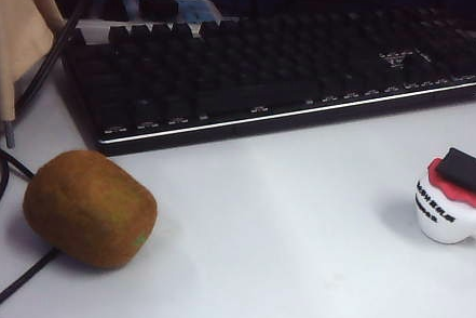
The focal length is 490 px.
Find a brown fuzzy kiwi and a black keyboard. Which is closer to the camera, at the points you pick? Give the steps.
Brown fuzzy kiwi: pixel (91, 209), depth ≈ 25.2 cm
Black keyboard: pixel (268, 69), depth ≈ 42.1 cm
Depths: 25.2 < 42.1
Answer: brown fuzzy kiwi
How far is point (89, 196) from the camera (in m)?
0.252
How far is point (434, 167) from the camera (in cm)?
32.1
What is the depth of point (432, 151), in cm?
43.4
